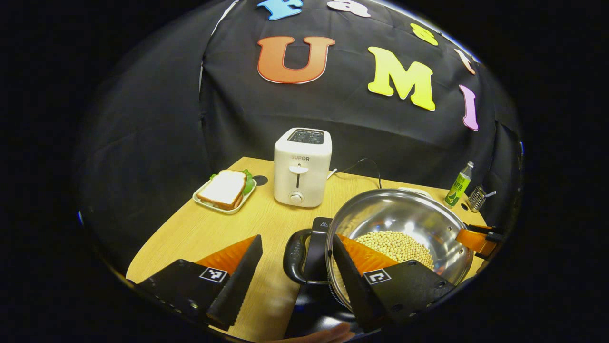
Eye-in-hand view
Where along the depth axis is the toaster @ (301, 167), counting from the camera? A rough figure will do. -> 0.28 metres
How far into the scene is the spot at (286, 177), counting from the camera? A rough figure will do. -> 0.30 metres
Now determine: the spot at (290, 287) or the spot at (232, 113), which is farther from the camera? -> The spot at (232, 113)
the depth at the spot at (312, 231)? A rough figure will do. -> 0.23 metres
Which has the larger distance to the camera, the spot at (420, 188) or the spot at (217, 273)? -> The spot at (420, 188)
